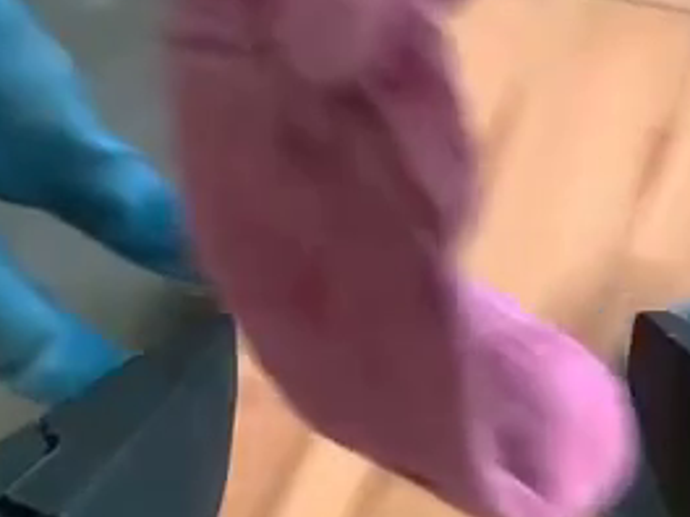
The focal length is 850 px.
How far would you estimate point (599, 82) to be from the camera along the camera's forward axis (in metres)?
0.546

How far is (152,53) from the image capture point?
74.52 inches

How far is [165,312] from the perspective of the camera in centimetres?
157.7

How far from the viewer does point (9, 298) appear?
1.066 meters

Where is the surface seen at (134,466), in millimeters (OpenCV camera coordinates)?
(-17, 17, 71)

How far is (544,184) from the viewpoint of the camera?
53.1 cm

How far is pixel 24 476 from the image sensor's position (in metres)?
0.065

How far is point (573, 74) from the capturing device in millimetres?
554

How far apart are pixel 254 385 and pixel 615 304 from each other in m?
0.226

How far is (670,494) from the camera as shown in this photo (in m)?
0.096

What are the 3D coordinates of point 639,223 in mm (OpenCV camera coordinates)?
(176, -21, 502)

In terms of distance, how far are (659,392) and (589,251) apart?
422 mm

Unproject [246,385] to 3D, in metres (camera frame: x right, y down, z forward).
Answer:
(-0.061, 0.079, 0.543)

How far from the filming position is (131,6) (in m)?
1.978
